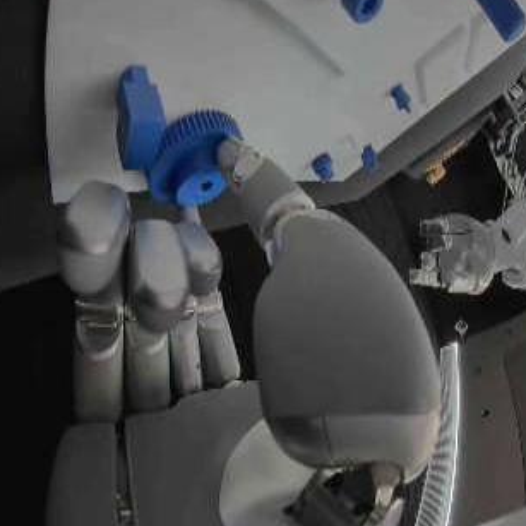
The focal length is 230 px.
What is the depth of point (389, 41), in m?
0.10
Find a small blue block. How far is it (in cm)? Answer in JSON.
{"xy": [141, 122], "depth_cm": 6.4}
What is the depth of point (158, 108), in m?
0.07
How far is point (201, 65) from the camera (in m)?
0.09
